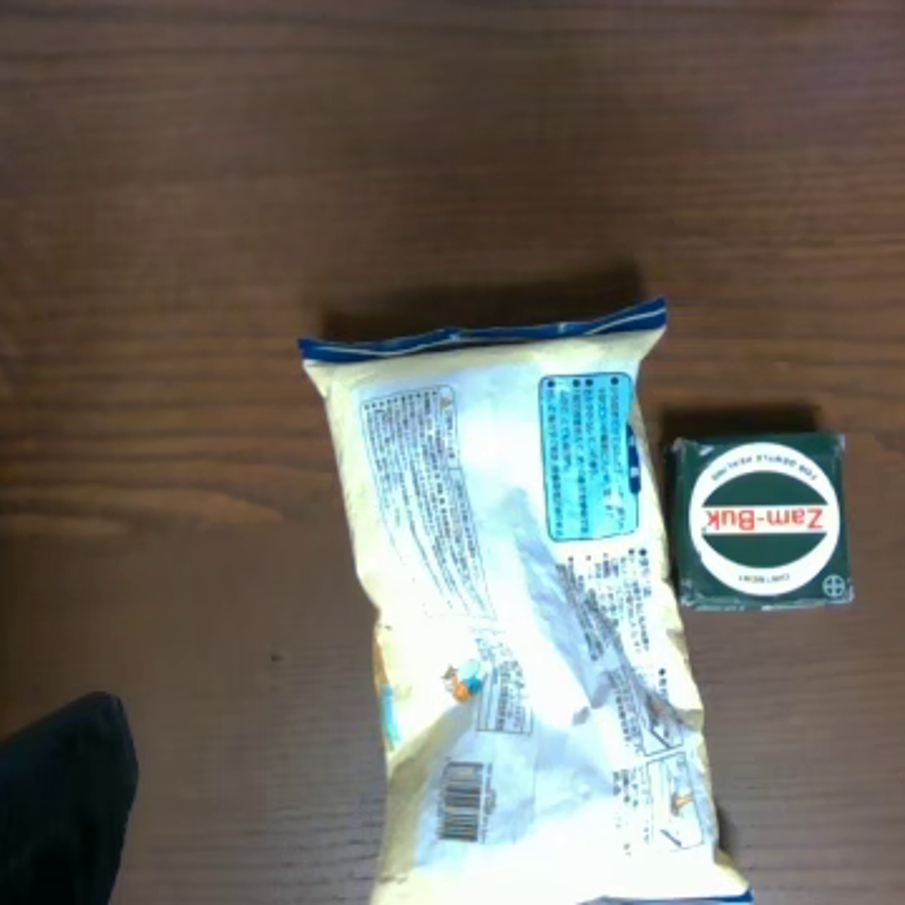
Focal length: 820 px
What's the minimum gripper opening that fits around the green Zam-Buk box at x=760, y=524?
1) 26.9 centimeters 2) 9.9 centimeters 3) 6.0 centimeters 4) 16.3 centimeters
3) 6.0 centimeters

